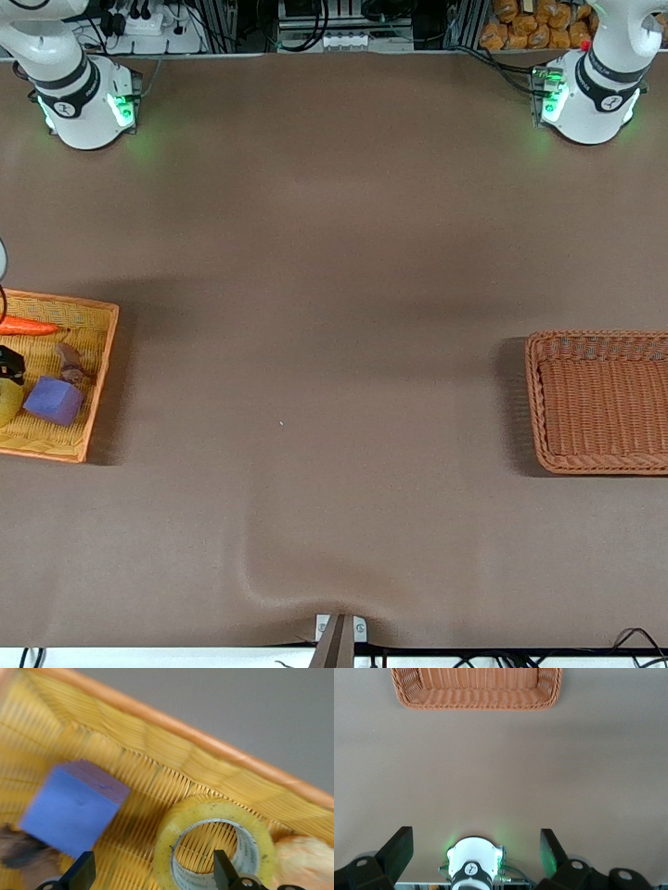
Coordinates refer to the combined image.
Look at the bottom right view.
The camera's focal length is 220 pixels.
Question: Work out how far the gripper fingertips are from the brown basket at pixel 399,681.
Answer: 400 mm

